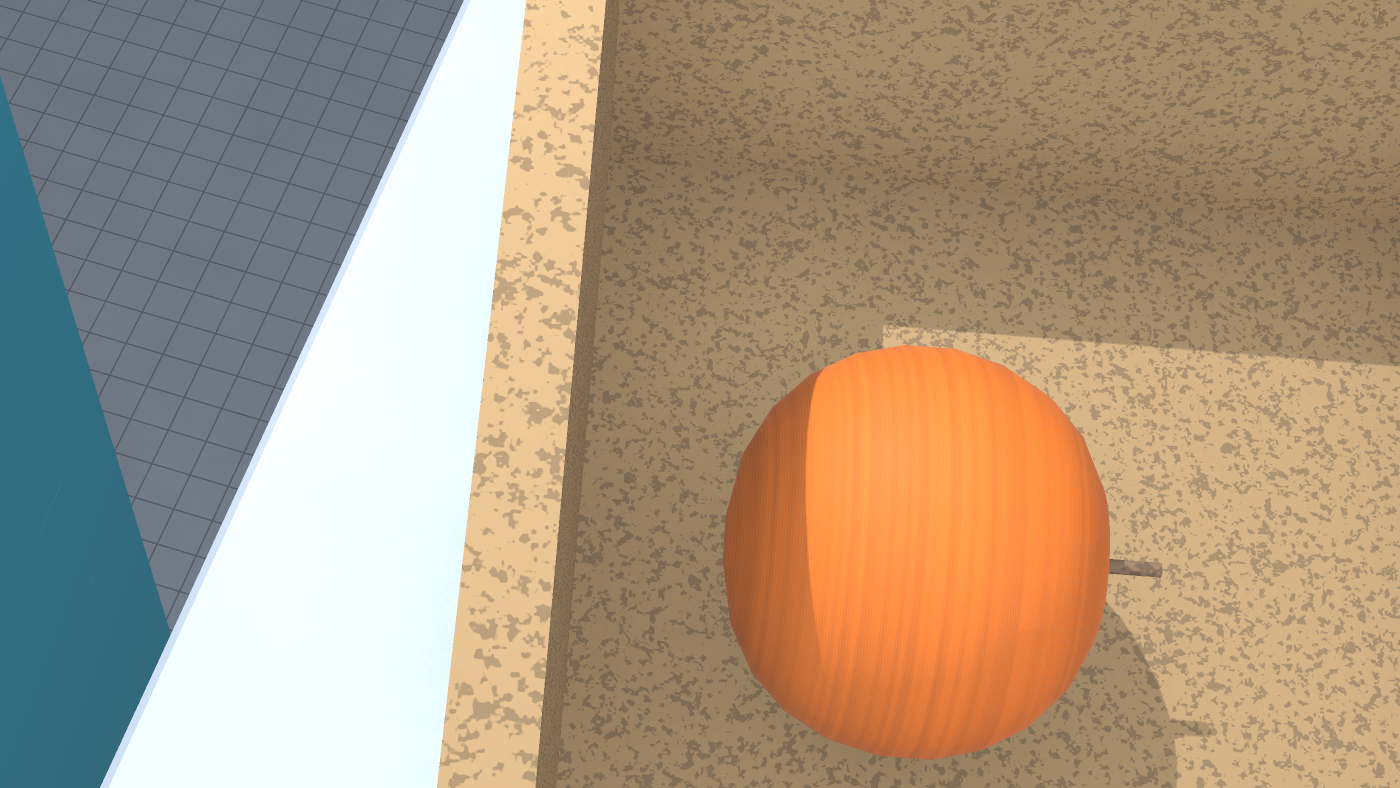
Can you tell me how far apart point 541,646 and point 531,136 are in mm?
63

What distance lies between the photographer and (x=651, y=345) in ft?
1.436

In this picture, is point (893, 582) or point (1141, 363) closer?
point (893, 582)

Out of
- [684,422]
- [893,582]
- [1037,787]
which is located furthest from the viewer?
[684,422]

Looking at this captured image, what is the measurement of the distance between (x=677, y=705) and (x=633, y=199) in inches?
4.34

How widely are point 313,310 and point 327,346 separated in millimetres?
961

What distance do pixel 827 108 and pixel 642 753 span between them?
0.133m

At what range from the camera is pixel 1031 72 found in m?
0.429

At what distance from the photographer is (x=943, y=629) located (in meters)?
0.347

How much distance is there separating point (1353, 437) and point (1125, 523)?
0.051 metres

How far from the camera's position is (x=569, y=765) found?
1.288 ft

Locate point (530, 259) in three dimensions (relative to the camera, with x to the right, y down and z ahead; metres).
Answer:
(-0.018, -0.015, 0.245)

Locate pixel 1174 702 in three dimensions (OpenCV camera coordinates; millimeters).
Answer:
(86, 56, 407)

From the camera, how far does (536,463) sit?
0.762 ft

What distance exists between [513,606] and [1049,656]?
0.498ft

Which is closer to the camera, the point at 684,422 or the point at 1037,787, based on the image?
the point at 1037,787

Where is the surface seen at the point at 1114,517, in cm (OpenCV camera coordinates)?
(7.8, 2.3, 42.6)

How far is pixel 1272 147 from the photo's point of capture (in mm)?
445

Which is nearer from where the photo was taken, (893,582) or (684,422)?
(893,582)

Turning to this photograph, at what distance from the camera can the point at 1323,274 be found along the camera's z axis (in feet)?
1.504

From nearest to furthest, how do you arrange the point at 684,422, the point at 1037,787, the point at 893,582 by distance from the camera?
the point at 893,582 → the point at 1037,787 → the point at 684,422

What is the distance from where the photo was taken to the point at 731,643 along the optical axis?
40.7 cm

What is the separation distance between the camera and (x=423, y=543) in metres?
0.416
